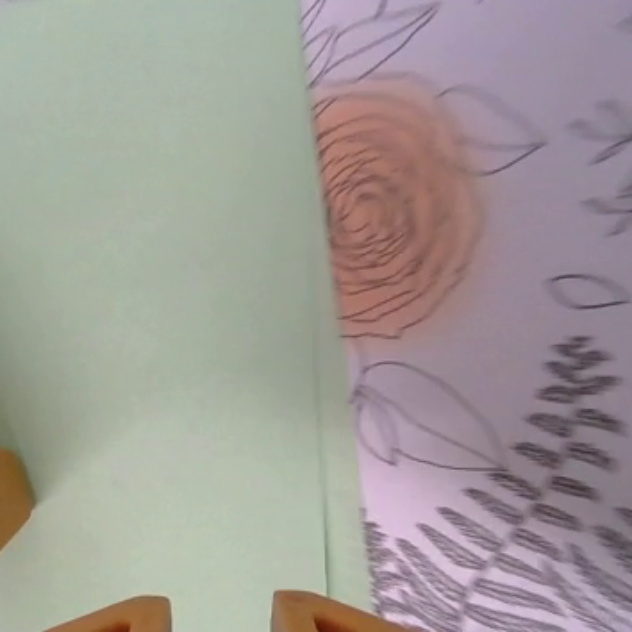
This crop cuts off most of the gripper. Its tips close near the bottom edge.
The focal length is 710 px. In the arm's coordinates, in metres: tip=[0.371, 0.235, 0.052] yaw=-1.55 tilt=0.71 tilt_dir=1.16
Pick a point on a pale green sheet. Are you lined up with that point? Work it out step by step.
Pale green sheet: at (115, 147)
Spot straight below the gripper: (352, 539)
Offset right in the image ≈ -0.052 m
Offset up in the image ≈ 0.069 m
Image right, in the arm's axes = (cos(yaw), sin(yaw)) = (cos(-1.55), sin(-1.55)) = (0.021, -1.000)
Image up, in the arm's axes = (-sin(yaw), cos(yaw)) = (1.000, 0.021)
Move = offset right · image right + offset up · image up = -0.052 · (0.021, -1.000) + 0.069 · (1.000, 0.021) = (0.068, 0.053) m
Target = tip + move = (0.371, 0.235) + (0.068, 0.053) = (0.439, 0.288) m
Length of the move = √(0.068² + 0.053²) = 0.086 m
Lined up (within 0.02 m)? 0.086 ≥ 0.02, so no
